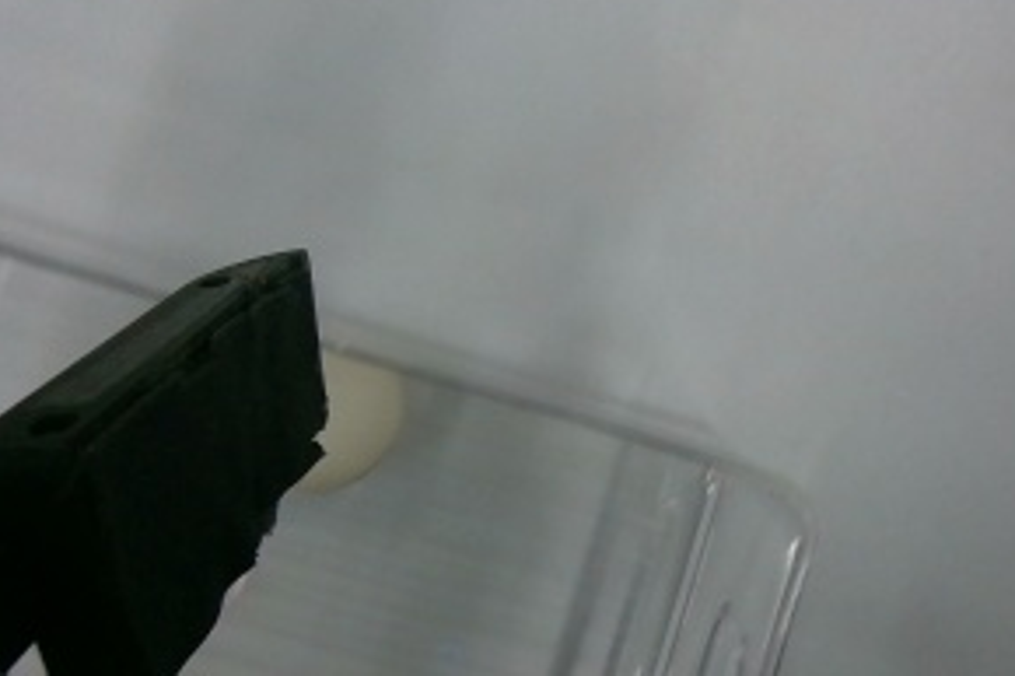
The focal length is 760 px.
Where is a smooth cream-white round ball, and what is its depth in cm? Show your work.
Position in the image: (365, 387)
Edge pixels: (344, 483), (367, 363)
Span in the image = √((367 - 344)² + (483 - 363)²) = 122 px
Physical span ≈ 3.4 cm
Distance = focal length × physical span / span in the image = 760 × 3.4 / 122 = 21.2 cm
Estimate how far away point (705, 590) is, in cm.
21.8
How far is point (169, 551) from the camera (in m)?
0.07
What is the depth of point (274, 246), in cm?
21.2
